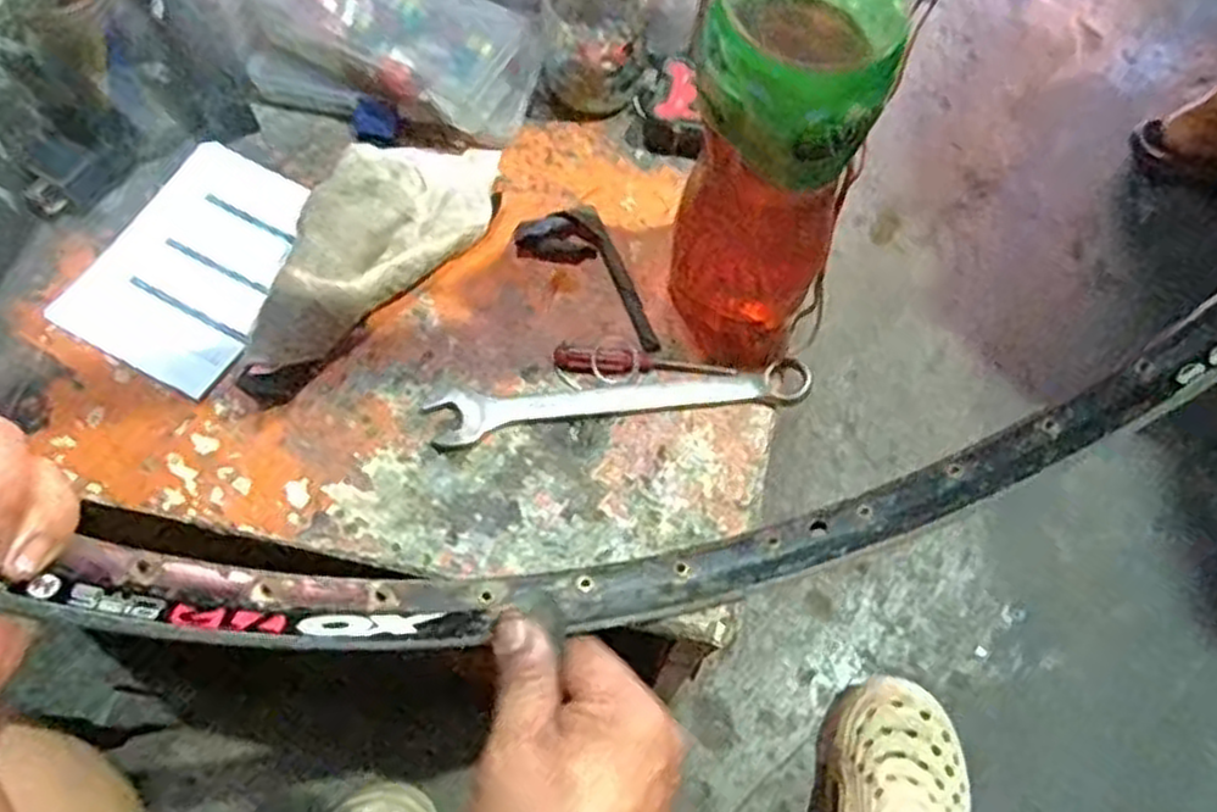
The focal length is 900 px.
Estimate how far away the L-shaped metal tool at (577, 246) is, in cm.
51.3
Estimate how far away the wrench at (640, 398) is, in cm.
48.2
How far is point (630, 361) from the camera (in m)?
0.485
